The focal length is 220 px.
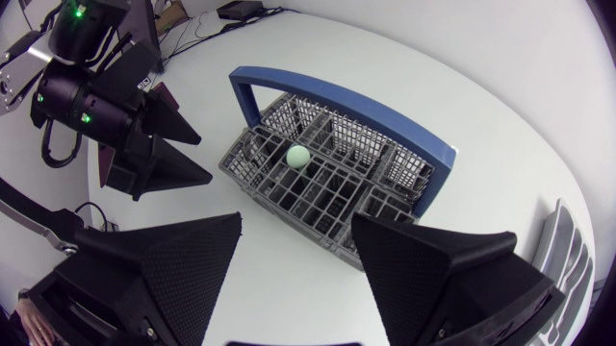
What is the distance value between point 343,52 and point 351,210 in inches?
18.73

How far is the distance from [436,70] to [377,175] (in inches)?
17.16

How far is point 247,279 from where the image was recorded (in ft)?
0.943

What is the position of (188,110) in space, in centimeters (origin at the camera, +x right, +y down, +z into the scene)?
(-29.1, -13.6, 51.1)

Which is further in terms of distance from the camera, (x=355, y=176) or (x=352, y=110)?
(x=355, y=176)

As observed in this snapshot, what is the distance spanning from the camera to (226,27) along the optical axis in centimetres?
75.4

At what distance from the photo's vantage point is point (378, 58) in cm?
49.4

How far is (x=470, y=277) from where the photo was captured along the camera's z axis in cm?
3.6

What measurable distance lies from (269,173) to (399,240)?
7.12 inches

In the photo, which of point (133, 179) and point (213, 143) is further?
point (213, 143)

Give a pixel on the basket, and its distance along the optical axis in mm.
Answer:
(332, 173), 222 mm

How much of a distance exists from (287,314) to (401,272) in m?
0.266

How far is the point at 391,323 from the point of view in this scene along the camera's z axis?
0.063 metres

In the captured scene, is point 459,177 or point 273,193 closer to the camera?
point 273,193

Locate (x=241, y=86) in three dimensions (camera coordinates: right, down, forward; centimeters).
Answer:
(-5.9, -7.7, 20.8)

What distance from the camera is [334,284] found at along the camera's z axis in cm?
26.8

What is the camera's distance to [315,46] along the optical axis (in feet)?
1.836

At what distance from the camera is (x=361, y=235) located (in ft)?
0.313
